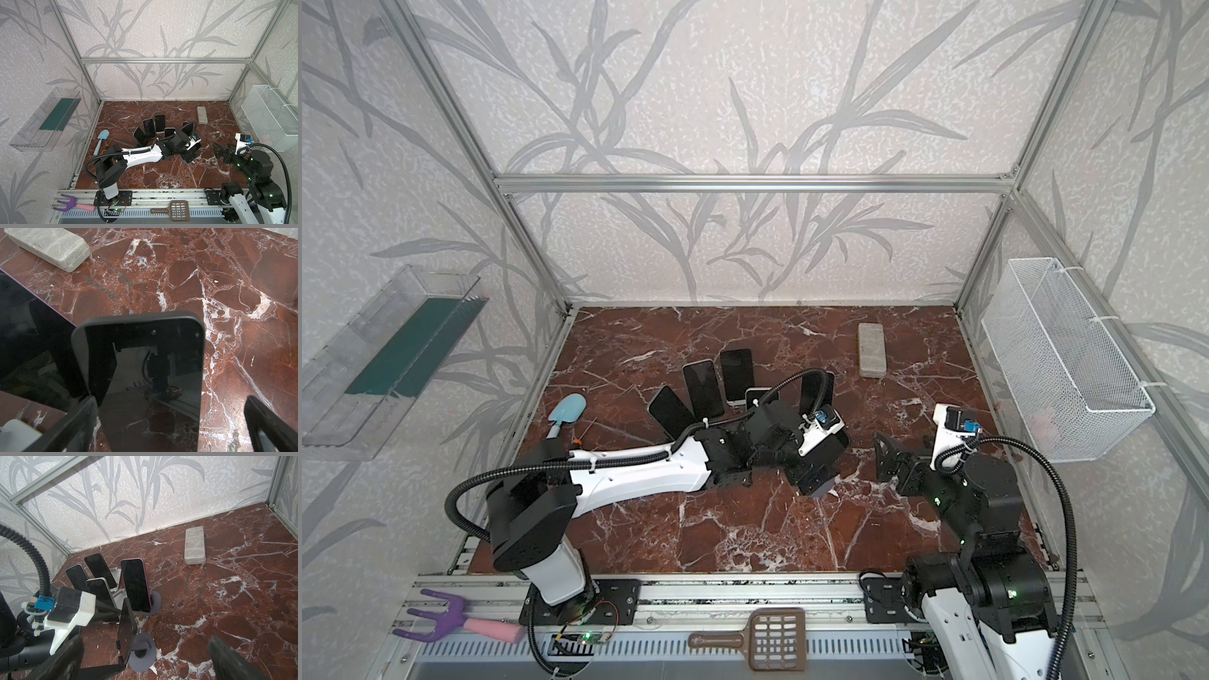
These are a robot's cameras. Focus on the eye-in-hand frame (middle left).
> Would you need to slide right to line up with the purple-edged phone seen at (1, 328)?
no
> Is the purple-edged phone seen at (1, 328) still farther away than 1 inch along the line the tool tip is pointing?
yes
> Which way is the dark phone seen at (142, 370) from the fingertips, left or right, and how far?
I'd say 0.7 inches left.
